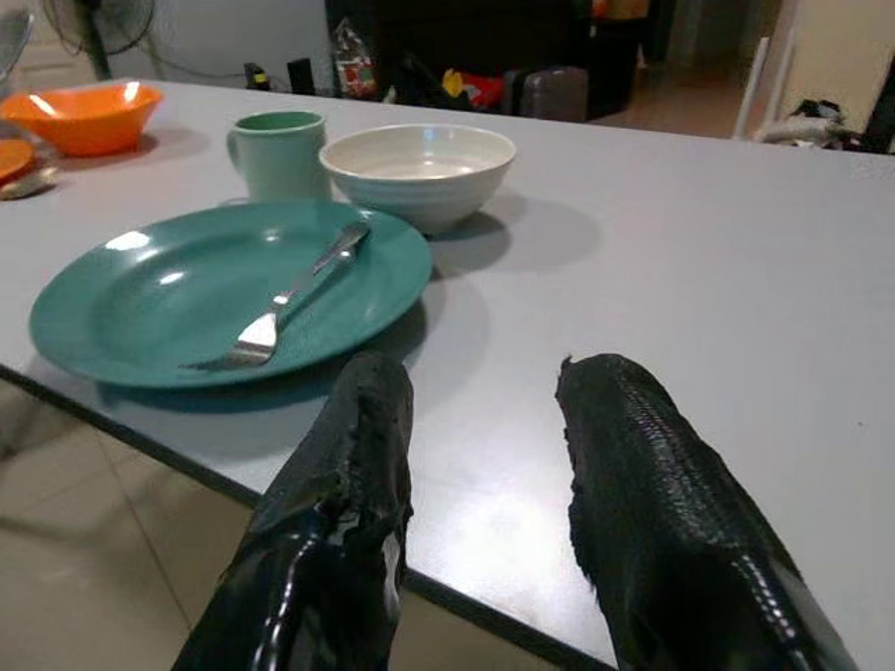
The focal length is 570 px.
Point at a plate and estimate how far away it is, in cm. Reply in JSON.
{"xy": [155, 301], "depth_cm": 36.5}
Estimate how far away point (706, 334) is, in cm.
32.7
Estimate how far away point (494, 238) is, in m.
0.445
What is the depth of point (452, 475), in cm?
24.3
